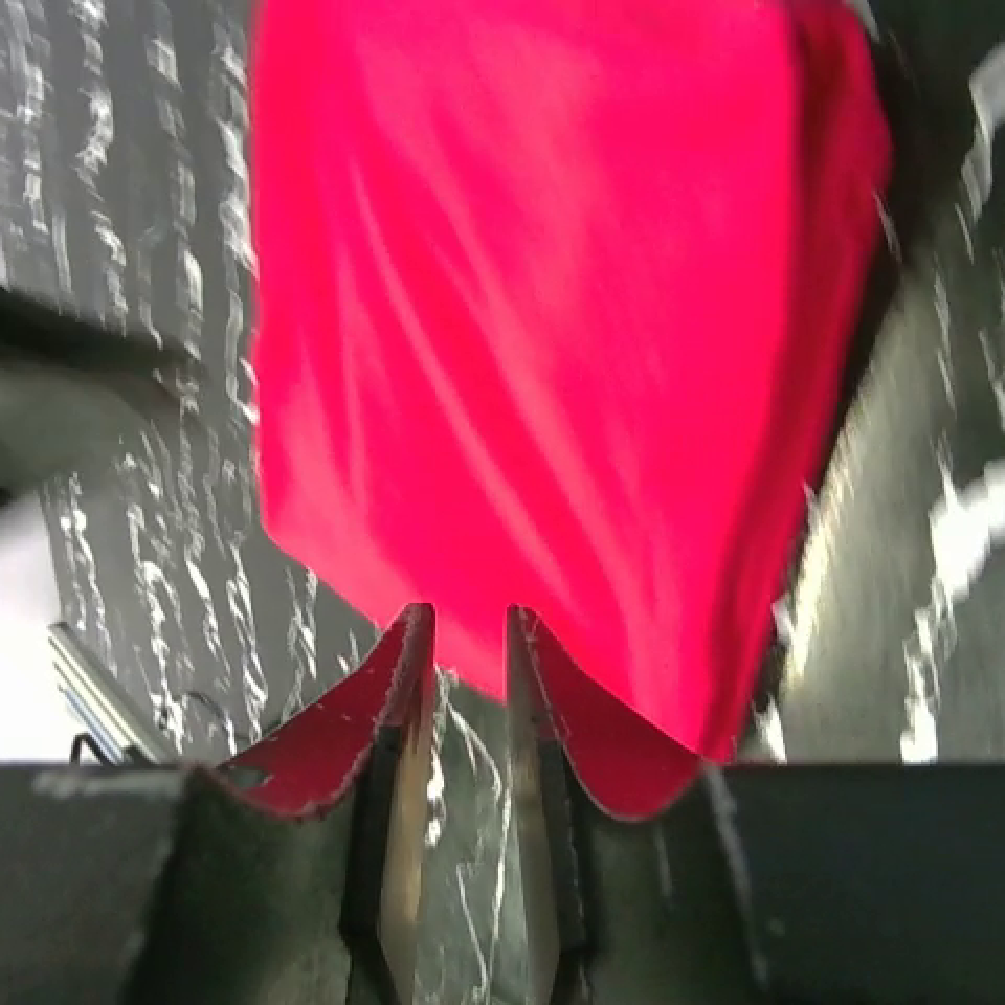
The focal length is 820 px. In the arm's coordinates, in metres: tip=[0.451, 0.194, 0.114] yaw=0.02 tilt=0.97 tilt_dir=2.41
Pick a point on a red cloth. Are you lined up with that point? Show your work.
Red cloth: pixel (564, 235)
Going straight down, the gripper lands at: (710, 527)
Error right in the image ≈ -0.048 m
Error up in the image ≈ 0.070 m
Image right, in the arm's axes = (cos(yaw), sin(yaw)) = (cos(0.02), sin(0.02)) = (1.000, 0.020)
Image up, in the arm's axes = (-sin(yaw), cos(yaw)) = (-0.020, 1.000)
Move = error right · image right + error up · image up = -0.048 · (1.000, 0.020) + 0.070 · (-0.020, 1.000) = (-0.049, 0.069) m
New position = tip + move = (0.451, 0.194) + (-0.049, 0.069) = (0.402, 0.263) m
Distance to move = √((-0.049)² + 0.069²) = 0.085 m
Lined up (within 0.02 m)? 0.085 ≥ 0.02, so no
